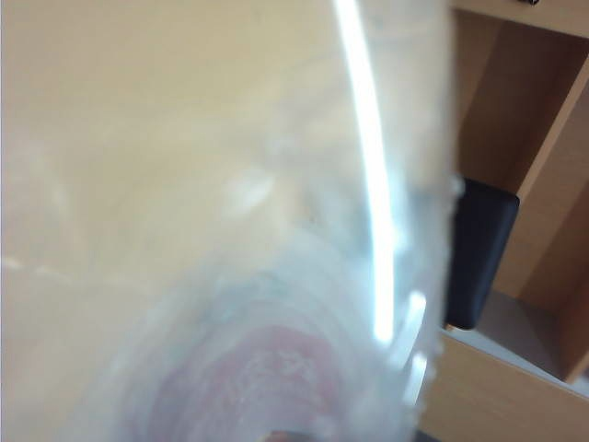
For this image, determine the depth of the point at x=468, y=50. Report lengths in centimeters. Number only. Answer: 131.7
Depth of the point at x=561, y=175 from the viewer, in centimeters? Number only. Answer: 144.3
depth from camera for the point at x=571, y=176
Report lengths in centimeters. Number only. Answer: 143.1
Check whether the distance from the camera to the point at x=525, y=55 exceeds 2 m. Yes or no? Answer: No
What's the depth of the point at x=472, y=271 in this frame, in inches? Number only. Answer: 43.2
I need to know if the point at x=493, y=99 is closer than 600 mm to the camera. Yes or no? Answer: No
